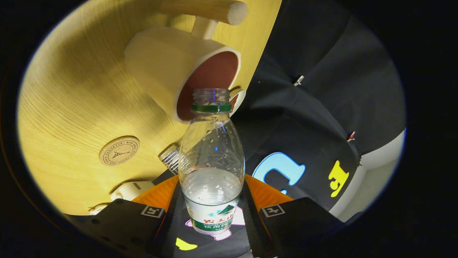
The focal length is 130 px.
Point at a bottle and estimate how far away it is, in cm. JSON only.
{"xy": [211, 161], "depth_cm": 9.4}
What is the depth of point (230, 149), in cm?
9.7
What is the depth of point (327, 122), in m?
0.746
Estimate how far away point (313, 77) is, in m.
0.664
